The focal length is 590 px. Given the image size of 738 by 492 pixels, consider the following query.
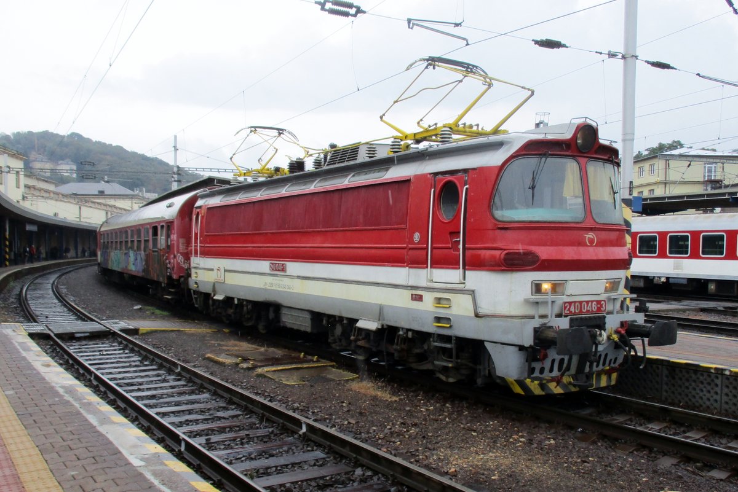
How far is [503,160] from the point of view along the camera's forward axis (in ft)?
22.2

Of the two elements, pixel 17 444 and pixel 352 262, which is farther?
pixel 352 262

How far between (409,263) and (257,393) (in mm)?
2816

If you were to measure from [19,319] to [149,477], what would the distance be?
14.0 meters

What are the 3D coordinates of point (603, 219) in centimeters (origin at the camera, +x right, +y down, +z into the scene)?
(294, -33, 738)

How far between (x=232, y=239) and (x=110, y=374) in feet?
14.3

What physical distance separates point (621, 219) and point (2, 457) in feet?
23.9

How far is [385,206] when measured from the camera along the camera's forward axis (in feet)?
27.6

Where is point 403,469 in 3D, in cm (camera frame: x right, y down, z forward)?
(31, 199, 523)

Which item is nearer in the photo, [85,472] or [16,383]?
[85,472]

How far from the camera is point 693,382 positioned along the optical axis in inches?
299

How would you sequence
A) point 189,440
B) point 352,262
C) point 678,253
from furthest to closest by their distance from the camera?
point 678,253, point 352,262, point 189,440

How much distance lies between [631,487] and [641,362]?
3.35 metres

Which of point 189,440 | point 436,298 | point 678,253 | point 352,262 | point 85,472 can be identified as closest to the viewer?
point 85,472

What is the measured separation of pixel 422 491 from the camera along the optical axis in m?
4.98

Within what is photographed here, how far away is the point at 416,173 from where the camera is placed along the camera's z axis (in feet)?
25.9

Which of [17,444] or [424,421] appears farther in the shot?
[424,421]

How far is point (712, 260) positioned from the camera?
71.2ft

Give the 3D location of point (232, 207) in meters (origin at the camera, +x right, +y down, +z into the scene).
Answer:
(-3.04, -0.85, 13.11)

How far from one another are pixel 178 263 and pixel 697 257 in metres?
18.6

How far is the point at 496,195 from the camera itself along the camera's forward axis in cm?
677

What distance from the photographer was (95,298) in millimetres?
22344

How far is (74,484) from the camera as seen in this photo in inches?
181
